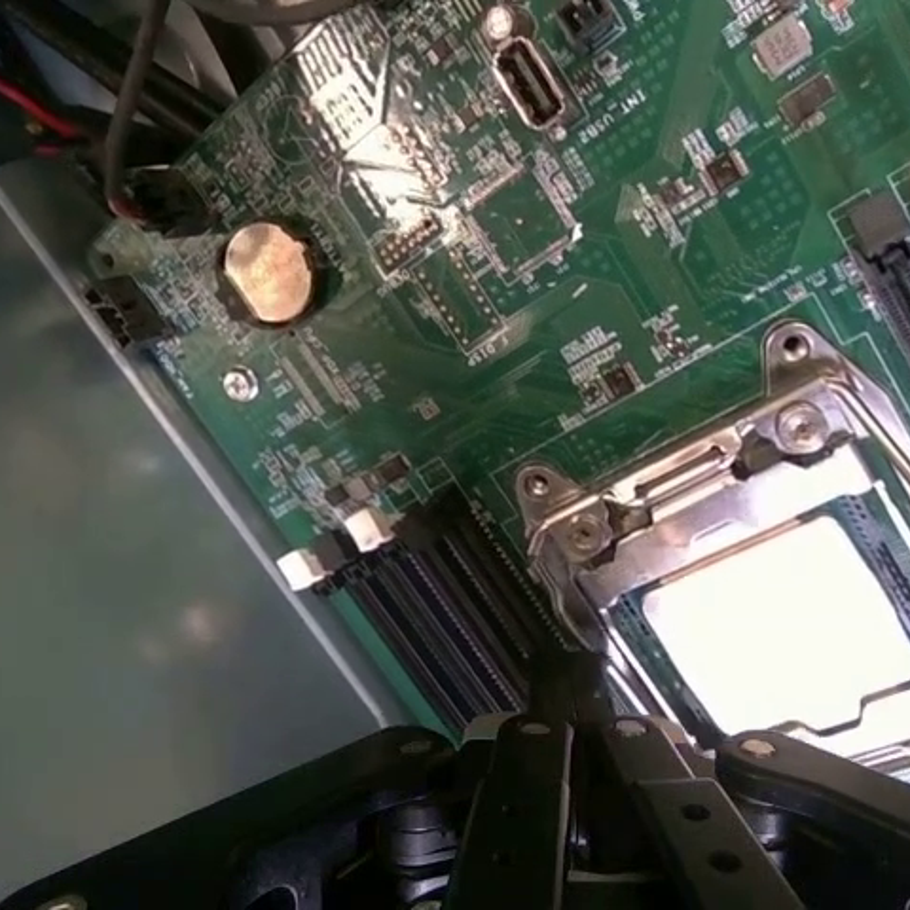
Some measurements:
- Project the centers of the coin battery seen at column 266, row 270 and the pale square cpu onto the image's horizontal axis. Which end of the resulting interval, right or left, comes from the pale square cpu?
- Right
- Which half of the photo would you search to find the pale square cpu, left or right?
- Right
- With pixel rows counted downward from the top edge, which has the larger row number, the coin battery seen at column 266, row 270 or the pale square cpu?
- The pale square cpu
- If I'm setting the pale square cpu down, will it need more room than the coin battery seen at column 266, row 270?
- Yes
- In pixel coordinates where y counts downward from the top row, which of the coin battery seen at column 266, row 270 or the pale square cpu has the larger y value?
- The pale square cpu
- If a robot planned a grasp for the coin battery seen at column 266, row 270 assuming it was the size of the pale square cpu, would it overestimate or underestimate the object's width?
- Overestimate
